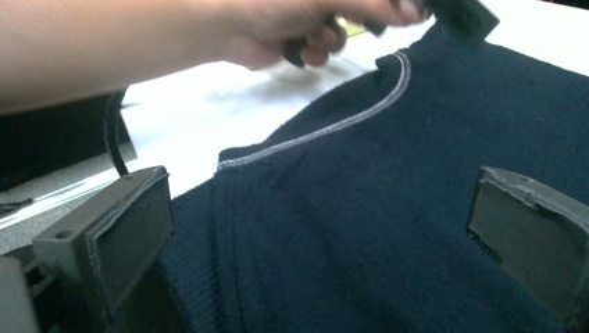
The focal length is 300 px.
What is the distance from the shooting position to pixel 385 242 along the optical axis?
154 mm

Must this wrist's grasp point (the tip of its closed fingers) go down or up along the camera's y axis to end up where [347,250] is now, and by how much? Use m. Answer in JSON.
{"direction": "down", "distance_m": 0.036}

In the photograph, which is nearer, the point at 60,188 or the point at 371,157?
the point at 371,157

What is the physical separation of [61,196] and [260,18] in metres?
1.198

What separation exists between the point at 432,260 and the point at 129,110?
27.1cm

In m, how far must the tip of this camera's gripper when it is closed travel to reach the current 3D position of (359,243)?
0.058

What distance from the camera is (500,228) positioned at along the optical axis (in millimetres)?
79

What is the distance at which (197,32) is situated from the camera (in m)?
0.198

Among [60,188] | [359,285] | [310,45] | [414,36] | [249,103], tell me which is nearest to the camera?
[359,285]

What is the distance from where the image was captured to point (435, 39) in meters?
0.282

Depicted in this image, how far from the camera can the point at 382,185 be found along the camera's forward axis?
0.584 feet

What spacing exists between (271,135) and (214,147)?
0.044 m

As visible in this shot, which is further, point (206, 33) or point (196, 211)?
point (206, 33)

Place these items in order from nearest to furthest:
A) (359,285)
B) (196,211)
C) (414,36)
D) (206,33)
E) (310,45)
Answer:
1. (359,285)
2. (196,211)
3. (206,33)
4. (310,45)
5. (414,36)

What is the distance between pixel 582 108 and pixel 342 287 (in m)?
0.230

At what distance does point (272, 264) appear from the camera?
0.147 meters

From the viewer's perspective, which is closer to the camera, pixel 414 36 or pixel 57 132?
pixel 414 36

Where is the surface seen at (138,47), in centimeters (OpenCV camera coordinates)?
(-9.9, -7.5, 19.0)

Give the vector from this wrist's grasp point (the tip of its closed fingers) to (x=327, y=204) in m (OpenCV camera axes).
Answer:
(0.010, 0.015, 0.057)

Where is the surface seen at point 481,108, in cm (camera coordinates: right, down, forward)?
(14.1, -4.3, 22.5)

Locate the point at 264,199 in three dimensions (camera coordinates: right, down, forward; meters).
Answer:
(-0.017, 0.019, 0.172)

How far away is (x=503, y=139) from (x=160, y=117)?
266 mm

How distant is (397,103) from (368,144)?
54 millimetres

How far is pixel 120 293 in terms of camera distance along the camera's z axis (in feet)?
0.214

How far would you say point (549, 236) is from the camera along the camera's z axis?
2.62 inches

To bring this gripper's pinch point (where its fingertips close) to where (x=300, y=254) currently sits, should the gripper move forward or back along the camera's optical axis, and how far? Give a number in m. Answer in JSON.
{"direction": "forward", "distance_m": 0.038}

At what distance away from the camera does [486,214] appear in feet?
0.273
